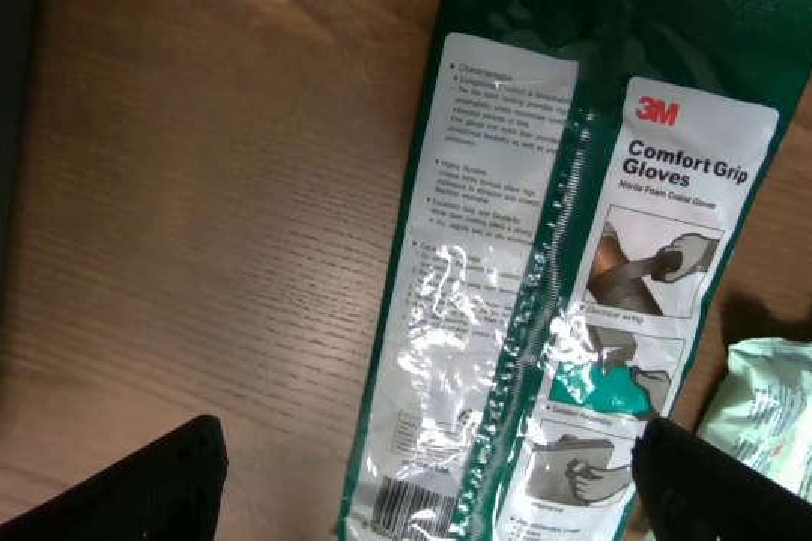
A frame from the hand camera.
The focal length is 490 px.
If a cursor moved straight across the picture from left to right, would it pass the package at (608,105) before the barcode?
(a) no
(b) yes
(a) no
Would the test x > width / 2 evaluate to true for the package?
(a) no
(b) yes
(b) yes
